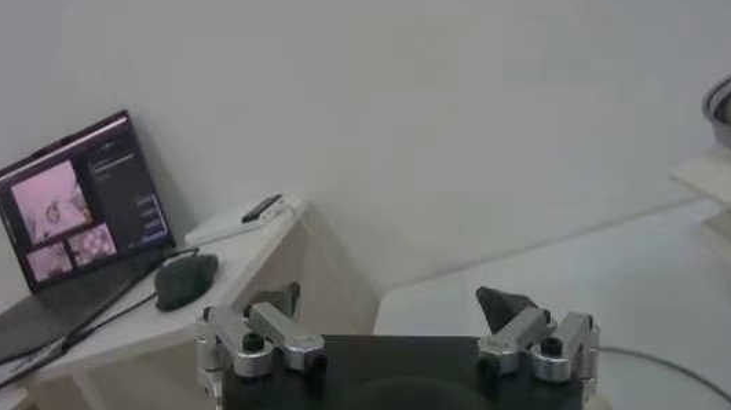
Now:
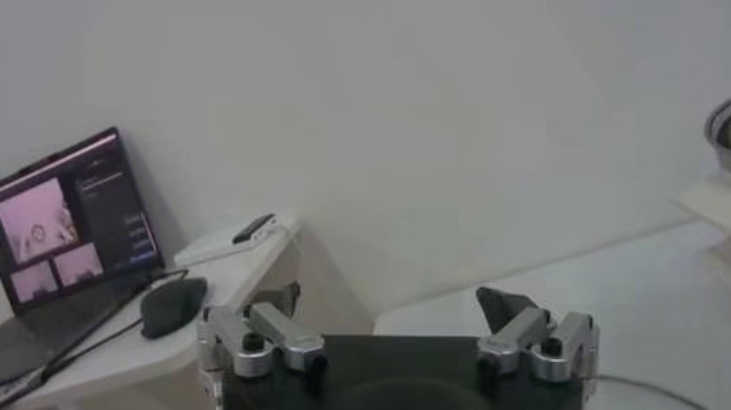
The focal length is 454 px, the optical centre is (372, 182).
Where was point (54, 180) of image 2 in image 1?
[67, 163]
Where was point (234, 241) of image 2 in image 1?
[243, 220]
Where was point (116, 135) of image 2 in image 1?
[126, 118]
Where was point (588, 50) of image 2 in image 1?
[592, 30]
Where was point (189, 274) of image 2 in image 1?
[200, 252]
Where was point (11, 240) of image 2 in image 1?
[27, 221]
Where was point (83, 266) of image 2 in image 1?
[96, 246]
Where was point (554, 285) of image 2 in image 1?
[555, 263]
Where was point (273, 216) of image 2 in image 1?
[280, 197]
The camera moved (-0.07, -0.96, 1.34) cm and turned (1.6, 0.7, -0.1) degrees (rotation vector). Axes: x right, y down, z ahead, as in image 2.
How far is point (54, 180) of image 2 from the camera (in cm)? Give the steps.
Match in image 1: (67, 163)
Lens distortion: small
With the camera's turn undone = (67, 163) rotated by (-1.6, -0.7, 0.1) degrees = (59, 175)
Parallax in x = 59 - 54 = 5 px, too small to triangulate
Depth ≈ 79.0 cm
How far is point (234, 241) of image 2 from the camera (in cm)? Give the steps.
Match in image 1: (243, 220)
Lens distortion: small
With the camera's turn undone = (243, 220) rotated by (-1.6, -0.7, 0.1) degrees = (237, 233)
Parallax in y = 233 - 241 = -8 px, too small to triangulate
Depth ≈ 66.7 cm
